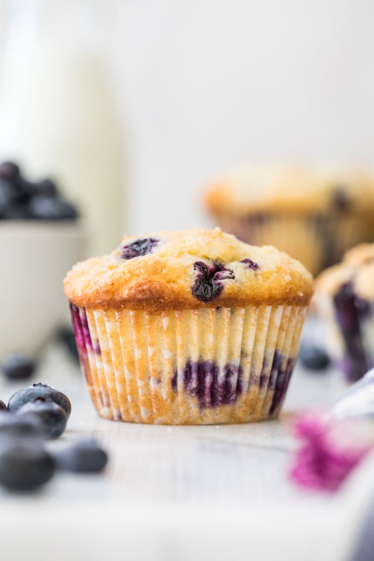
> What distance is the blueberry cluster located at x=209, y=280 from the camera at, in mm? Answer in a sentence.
Looking through the camera, the blueberry cluster located at x=209, y=280 is about 286 millimetres away.
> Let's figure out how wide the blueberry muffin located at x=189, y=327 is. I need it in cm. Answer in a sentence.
From the image, the width of the blueberry muffin located at x=189, y=327 is estimated at 6.7 centimetres.
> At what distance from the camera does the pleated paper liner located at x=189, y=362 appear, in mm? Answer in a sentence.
The depth of the pleated paper liner located at x=189, y=362 is 291 millimetres.
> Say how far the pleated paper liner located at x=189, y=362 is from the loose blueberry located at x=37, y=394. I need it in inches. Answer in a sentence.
The distance from the pleated paper liner located at x=189, y=362 to the loose blueberry located at x=37, y=394 is 1.8 inches.
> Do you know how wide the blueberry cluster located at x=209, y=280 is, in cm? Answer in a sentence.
The width of the blueberry cluster located at x=209, y=280 is 1.2 centimetres.
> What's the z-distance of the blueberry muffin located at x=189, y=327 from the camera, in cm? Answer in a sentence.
The blueberry muffin located at x=189, y=327 sits 28.9 centimetres from the camera.
